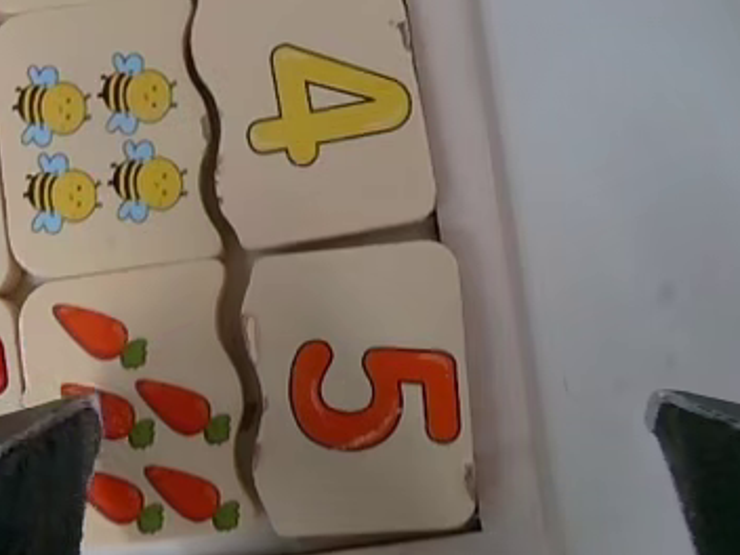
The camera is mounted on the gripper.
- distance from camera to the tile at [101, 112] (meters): 0.109
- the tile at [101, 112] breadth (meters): 0.028
